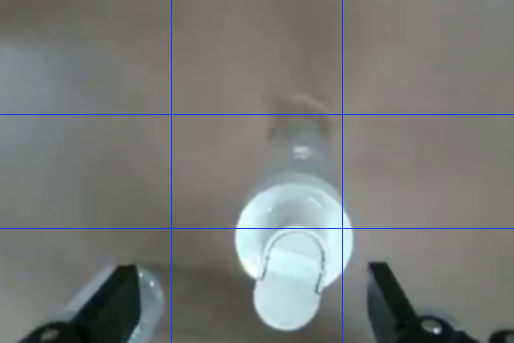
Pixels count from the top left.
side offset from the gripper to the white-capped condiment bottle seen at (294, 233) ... 1.5 cm right
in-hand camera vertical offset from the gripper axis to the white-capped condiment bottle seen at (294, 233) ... 0.8 cm up
